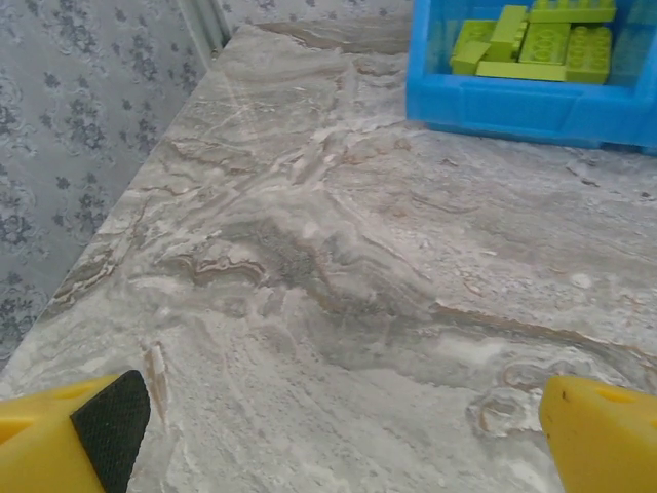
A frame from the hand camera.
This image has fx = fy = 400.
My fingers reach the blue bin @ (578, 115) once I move 0.157m to the right, 0.037m up and 0.206m forward.
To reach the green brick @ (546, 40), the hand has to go right.
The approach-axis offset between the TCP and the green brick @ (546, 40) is 0.313m.
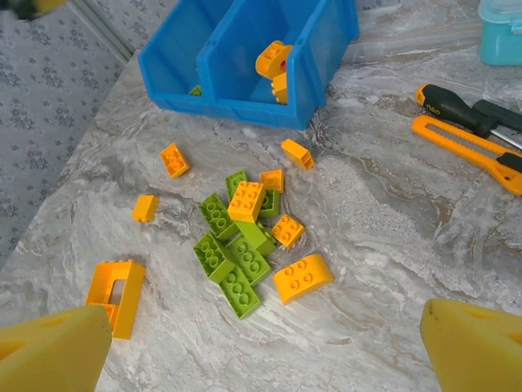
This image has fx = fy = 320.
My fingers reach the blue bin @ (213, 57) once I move 0.069m to the left, 0.058m up and 0.423m forward.
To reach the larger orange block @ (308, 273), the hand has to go right.
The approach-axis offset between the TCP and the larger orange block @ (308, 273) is 0.202m.
